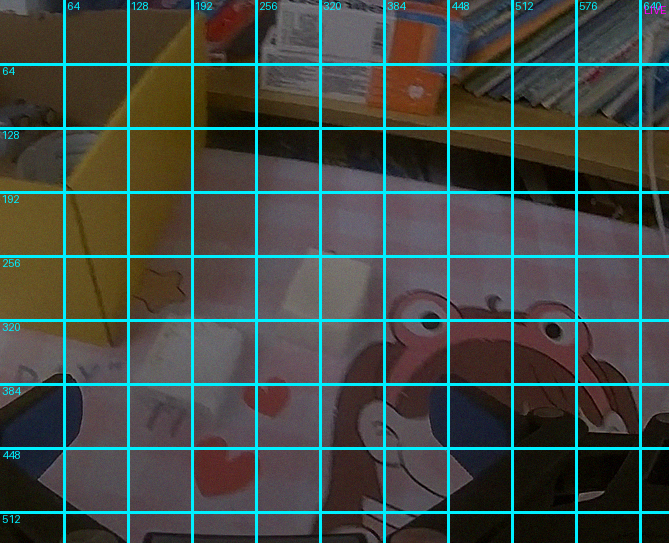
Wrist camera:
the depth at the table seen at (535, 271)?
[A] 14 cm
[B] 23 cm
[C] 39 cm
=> C
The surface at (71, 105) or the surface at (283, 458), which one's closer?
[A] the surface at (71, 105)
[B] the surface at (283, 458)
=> B
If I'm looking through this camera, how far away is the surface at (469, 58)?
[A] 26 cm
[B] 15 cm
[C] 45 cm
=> C
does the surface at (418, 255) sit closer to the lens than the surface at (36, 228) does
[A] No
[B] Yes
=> A
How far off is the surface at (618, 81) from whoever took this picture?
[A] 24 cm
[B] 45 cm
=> B
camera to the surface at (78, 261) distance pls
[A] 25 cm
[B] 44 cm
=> A
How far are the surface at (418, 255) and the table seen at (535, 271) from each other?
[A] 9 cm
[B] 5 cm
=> A
